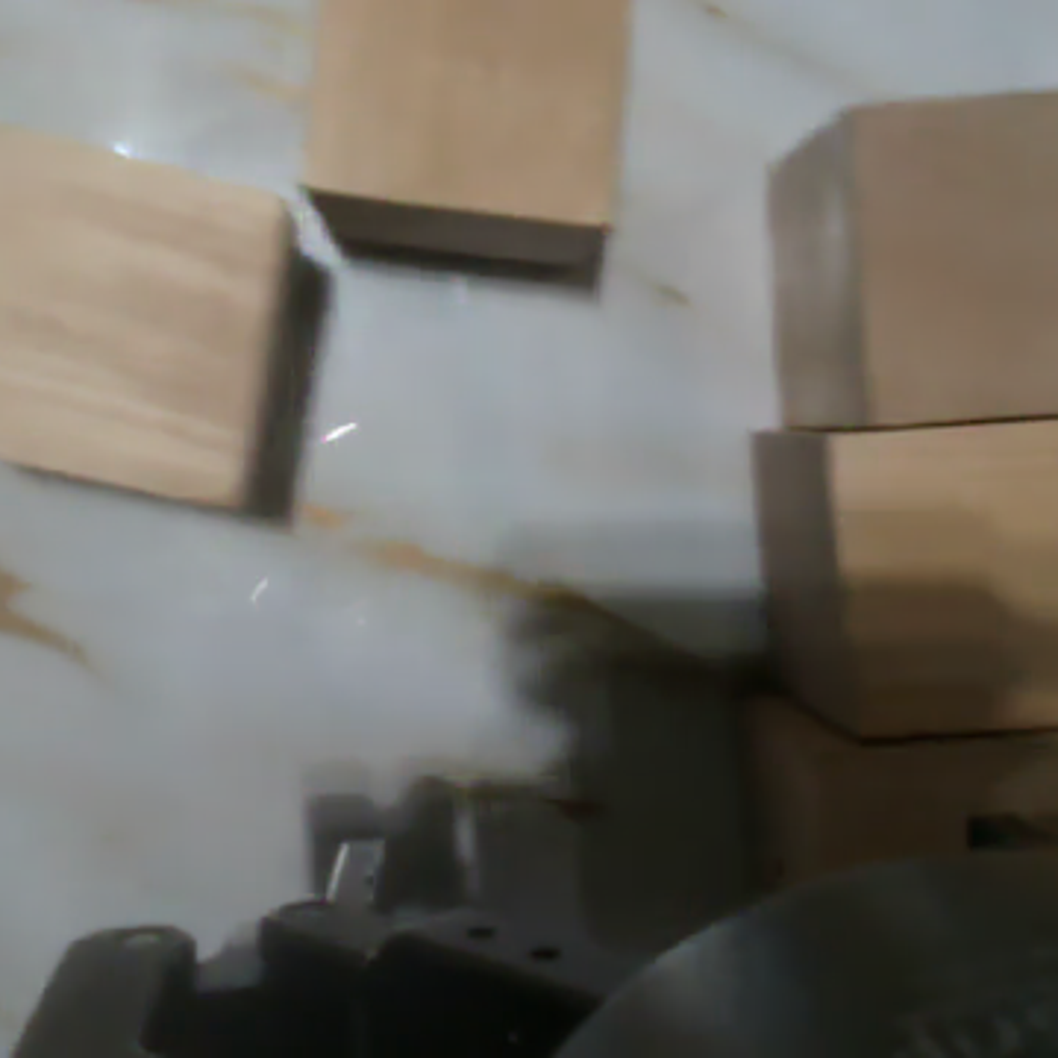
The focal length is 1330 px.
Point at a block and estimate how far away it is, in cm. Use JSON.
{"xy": [965, 207], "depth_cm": 24.3}
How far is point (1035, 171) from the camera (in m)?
0.243
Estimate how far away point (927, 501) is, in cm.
25.0
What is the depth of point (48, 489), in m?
0.301
